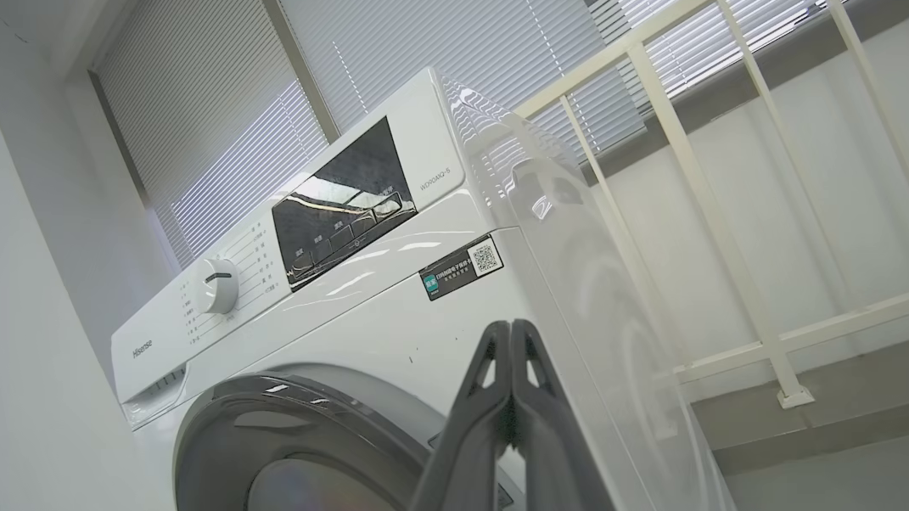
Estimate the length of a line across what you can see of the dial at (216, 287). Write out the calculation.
Actual span ≈ 5.2 cm
Edge pixels: (216, 259), (216, 312)
Span in pixels = 312 − 259 = 53 px
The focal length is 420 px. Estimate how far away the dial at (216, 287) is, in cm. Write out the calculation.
Depth = focal length × actual span / span in pixels = 420 × 5.2 / 53 = 41.2 cm
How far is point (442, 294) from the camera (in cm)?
29.3
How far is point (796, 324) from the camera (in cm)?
102.1
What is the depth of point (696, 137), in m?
1.028
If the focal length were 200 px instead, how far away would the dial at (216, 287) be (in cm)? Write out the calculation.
Depth = focal length × actual span / span in pixels = 200 × 5.2 / 53 = 19.6 cm
